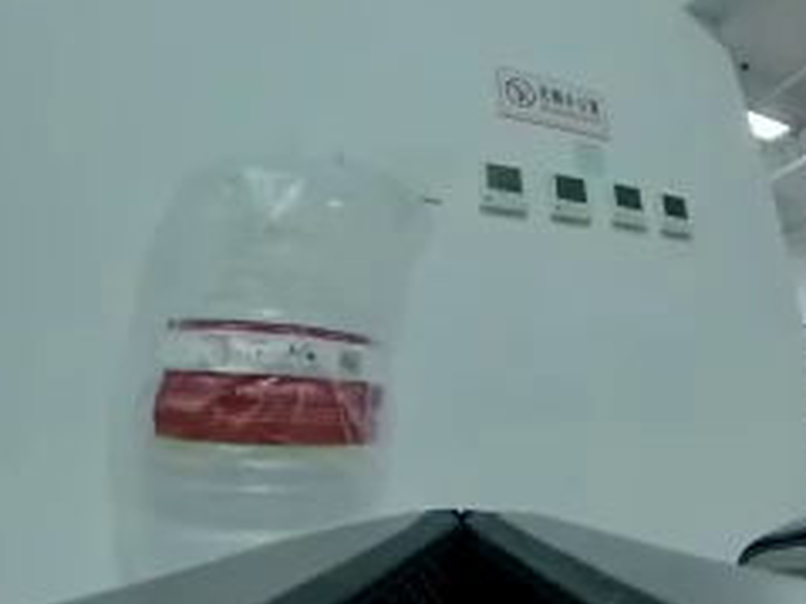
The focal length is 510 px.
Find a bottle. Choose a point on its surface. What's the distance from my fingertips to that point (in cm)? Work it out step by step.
Where the fingertips would meet: at (514, 493), depth ≈ 11.0 cm
Bottle: at (268, 379), depth ≈ 40.3 cm
Forward = object depth − fingertip depth = 40.3 − 11.0 = 29.3 cm
Right of the fingertips ≈ -18.6 cm
Down from the fingertips ≈ 4.8 cm
Straight-line distance = √(forward² + right² + down²) = √(29.3² + (-18.6)² + 4.8²) = 35.0 cm
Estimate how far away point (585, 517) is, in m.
0.762
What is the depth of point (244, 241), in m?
0.433
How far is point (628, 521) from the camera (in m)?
0.792
